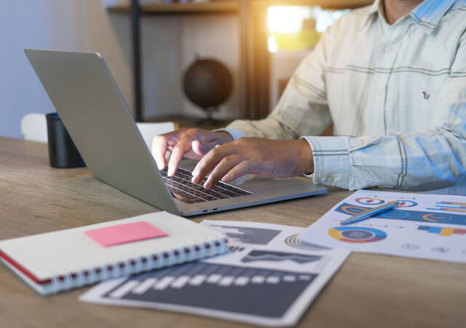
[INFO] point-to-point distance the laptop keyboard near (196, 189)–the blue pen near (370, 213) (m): 0.24
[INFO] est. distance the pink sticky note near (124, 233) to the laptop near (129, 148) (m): 0.14
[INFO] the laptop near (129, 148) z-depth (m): 0.97
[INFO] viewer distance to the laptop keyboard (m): 1.08
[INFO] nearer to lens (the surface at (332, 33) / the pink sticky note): pink sticky note
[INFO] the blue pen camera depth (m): 0.97
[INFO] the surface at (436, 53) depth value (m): 1.38
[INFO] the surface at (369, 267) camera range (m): 0.84
